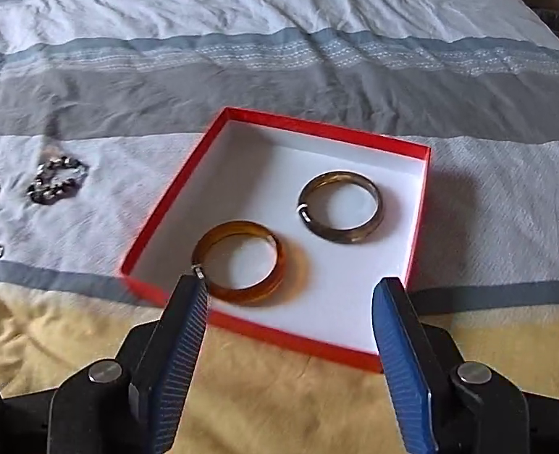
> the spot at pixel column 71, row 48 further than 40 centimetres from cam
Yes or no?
yes
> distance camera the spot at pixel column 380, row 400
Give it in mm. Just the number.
285
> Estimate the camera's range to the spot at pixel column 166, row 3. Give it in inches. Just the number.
29.3
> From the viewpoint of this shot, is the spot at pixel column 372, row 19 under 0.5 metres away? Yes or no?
no
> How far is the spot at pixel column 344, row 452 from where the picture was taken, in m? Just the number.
0.262
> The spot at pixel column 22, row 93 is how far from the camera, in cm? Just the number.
55.9
